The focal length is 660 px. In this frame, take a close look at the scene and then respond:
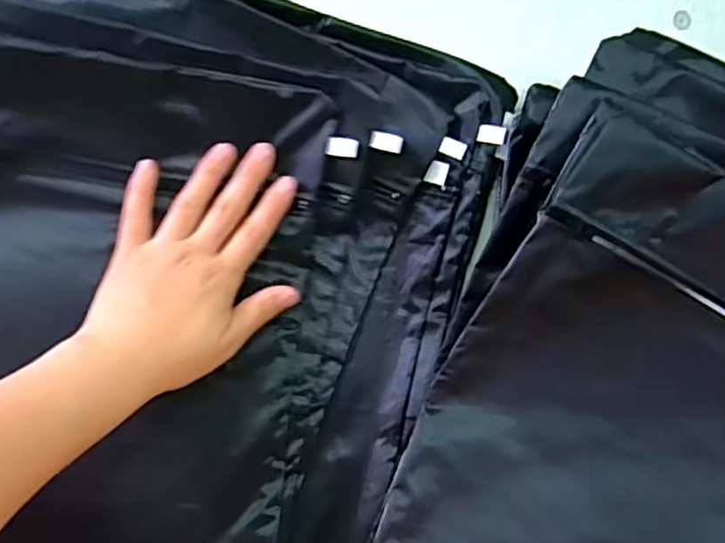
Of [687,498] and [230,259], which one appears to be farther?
[687,498]

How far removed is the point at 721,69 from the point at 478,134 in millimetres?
150

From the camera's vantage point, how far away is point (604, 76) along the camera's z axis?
0.402 m

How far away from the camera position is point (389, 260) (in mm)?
433

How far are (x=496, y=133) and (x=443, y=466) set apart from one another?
0.208 m

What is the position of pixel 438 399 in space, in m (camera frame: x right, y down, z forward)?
(0.045, 0.076, 0.396)

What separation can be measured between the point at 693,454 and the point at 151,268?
0.364 metres

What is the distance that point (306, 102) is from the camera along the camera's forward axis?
409mm

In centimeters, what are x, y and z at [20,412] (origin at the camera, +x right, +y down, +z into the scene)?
(-16.0, 6.6, 30.4)

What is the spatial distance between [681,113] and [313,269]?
0.241 meters

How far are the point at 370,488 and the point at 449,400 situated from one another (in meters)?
0.076

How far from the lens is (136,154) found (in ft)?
1.313

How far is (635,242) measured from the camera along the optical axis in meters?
0.387

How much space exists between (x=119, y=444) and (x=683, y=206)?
359 mm

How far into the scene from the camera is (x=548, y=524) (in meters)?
0.409

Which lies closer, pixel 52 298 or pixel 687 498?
pixel 52 298

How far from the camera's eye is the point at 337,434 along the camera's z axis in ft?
1.375

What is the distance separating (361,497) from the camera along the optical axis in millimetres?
411

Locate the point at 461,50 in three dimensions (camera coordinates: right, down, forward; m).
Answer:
(0.067, -0.150, 0.456)

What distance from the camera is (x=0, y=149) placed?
1.267 ft

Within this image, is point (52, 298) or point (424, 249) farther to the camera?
point (424, 249)
